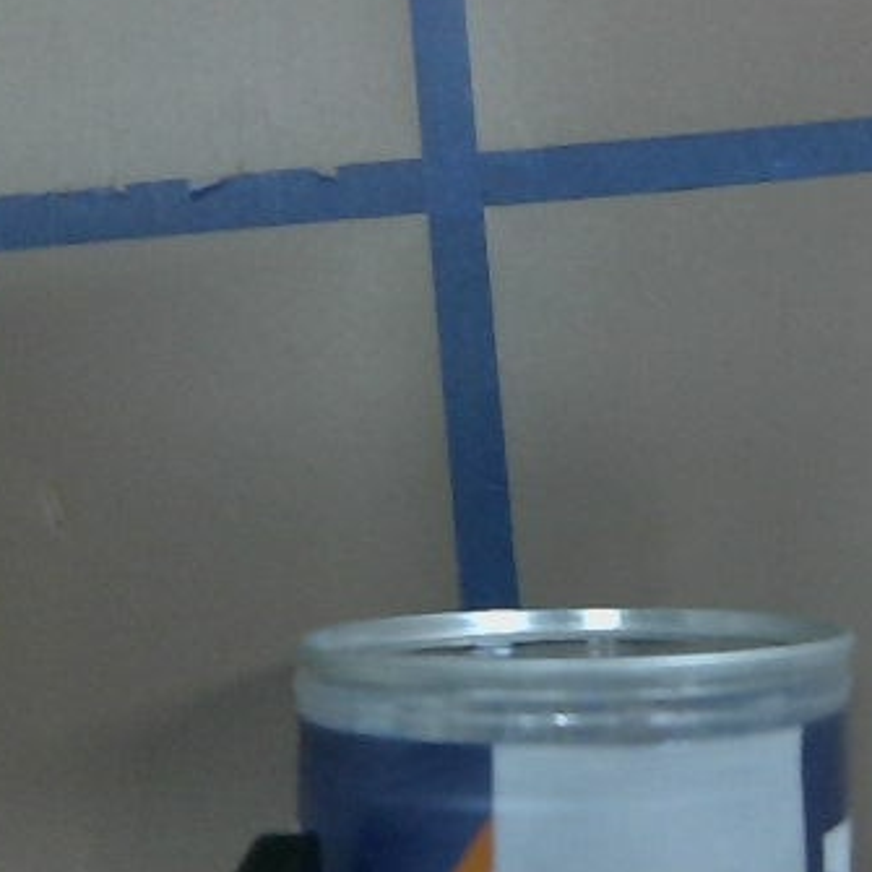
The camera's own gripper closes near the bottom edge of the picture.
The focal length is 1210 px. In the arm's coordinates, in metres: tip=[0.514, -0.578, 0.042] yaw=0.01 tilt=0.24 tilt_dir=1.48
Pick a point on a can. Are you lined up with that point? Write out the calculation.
Can: at (573, 813)
Where the gripper would land: (684, 855)
Offset right in the image ≈ -0.015 m
Offset up in the image ≈ 0.011 m
Image right, in the arm's axes = (cos(yaw), sin(yaw)) = (cos(0.01), sin(0.01)) = (1.000, 0.010)
Image up, in the arm's axes = (-sin(yaw), cos(yaw)) = (-0.010, 1.000)
Move = offset right × image right + offset up × image up = -0.015 × (1.000, 0.010) + 0.011 × (-0.010, 1.000) = (-0.015, 0.011) m
New position = tip + move = (0.514, -0.578) + (-0.015, 0.011) = (0.499, -0.567) m
Distance to move = √((-0.015)² + 0.011²) = 0.019 m
Lined up (within 0.02 m)? 0.019 < 0.02, so yes
